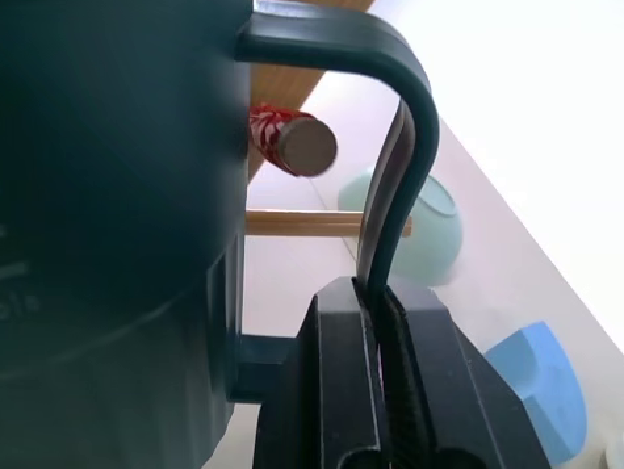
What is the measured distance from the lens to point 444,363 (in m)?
0.066

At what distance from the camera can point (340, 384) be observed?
0.212ft

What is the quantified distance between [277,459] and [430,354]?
0.078 feet

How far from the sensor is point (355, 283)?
0.091 m

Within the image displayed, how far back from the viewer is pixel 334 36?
2.62 inches

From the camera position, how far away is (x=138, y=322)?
7.2 centimetres

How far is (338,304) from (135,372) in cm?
3.2

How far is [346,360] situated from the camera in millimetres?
68

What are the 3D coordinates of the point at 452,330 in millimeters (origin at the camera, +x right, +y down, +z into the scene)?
(20, 13, 72)

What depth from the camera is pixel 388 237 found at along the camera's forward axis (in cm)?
8.0

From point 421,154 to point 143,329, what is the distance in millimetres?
46

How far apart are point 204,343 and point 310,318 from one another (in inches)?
0.72

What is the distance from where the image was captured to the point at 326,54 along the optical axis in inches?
2.57

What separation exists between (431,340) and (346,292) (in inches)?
0.77

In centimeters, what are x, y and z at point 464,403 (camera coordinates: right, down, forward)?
(1.8, 2.1, 6.2)

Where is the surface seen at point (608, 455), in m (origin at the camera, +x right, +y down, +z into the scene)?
(0.208, 0.154, 0.351)

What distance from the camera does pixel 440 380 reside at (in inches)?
2.52
